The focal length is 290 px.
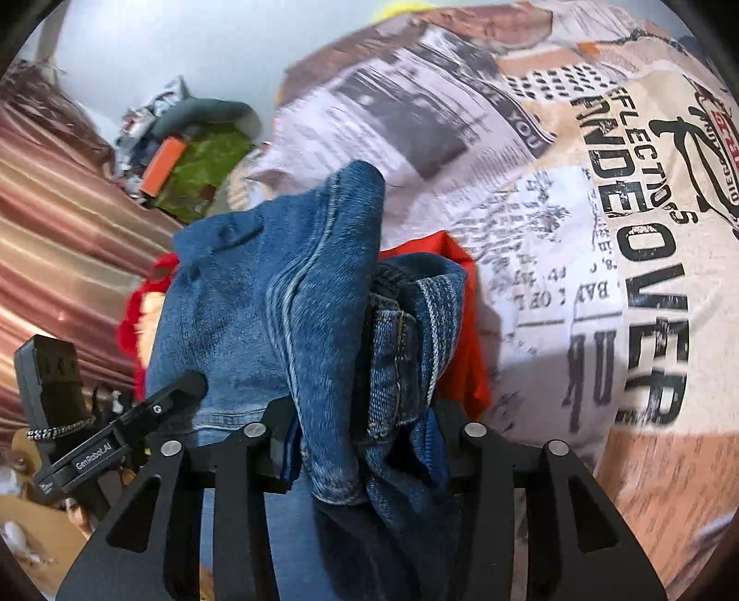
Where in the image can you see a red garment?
[467,333]

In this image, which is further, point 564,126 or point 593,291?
point 564,126

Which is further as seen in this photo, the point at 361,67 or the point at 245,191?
the point at 245,191

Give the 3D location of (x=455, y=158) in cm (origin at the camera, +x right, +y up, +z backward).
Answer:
(8.1, 12.5, -21.0)

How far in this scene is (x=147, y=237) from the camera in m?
1.214

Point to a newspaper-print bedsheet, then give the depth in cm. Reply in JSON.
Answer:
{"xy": [578, 231], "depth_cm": 12.3}

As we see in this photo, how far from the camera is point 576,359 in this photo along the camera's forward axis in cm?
10.8

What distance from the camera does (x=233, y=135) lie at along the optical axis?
117.1cm

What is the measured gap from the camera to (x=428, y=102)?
205 mm

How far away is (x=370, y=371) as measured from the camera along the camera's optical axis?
8.6 centimetres

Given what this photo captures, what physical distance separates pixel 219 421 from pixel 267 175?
226mm

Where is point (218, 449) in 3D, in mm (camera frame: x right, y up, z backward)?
(-40, -40, -66)

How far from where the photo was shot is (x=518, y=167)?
7.36 inches

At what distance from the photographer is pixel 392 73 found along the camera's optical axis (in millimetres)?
216

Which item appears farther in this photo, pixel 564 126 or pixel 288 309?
pixel 564 126

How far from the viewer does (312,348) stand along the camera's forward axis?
0.263ft

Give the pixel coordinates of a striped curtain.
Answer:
(60, 241)

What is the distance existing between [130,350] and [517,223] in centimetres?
59.0

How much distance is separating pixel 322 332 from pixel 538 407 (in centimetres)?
12.0

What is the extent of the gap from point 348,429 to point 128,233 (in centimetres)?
170.2
